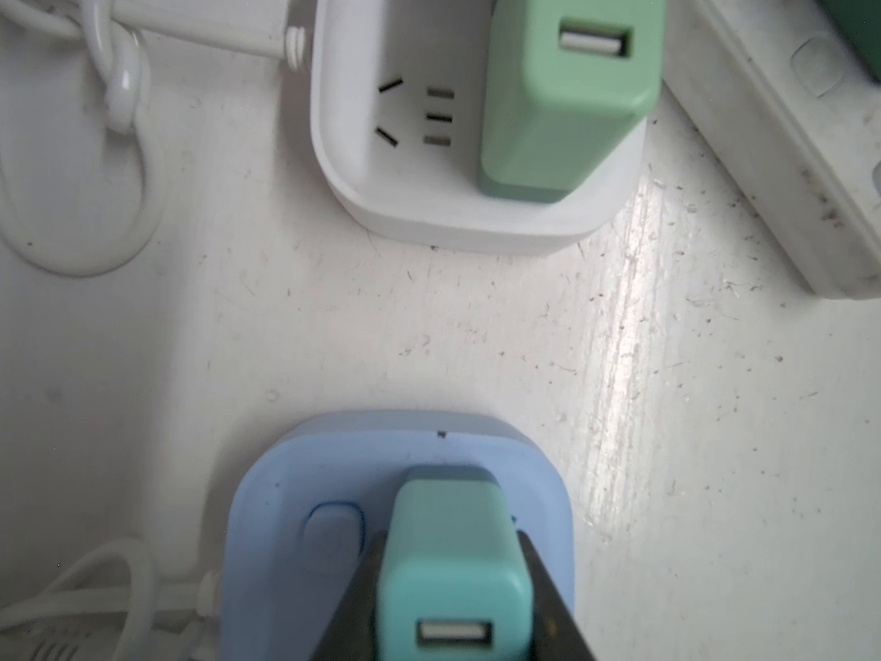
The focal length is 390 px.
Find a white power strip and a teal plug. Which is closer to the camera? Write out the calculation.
White power strip: at (823, 152), depth ≈ 11.7 cm
Teal plug: at (453, 592), depth ≈ 6.5 cm
Comparison: 6.5 < 11.7
Answer: teal plug
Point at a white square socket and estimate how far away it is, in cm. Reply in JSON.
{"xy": [400, 47], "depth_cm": 10.7}
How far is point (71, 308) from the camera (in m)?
0.128
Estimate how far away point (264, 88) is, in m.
0.133
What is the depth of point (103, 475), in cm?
12.9
